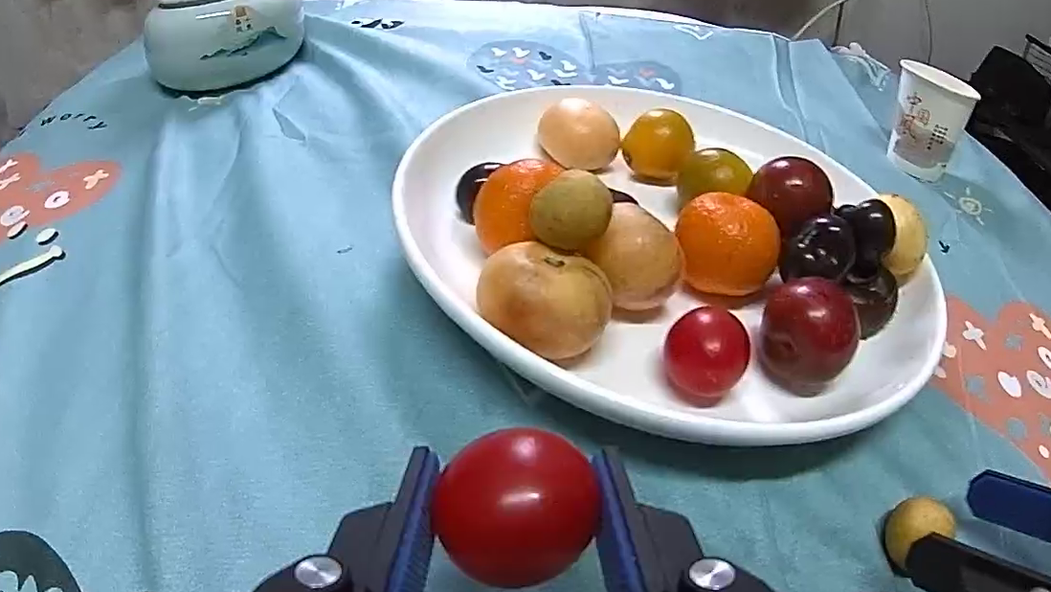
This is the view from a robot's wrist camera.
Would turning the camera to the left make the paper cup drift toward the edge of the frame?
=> yes
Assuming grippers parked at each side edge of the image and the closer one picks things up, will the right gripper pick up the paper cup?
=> yes
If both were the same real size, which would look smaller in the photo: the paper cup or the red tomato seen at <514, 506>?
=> the paper cup
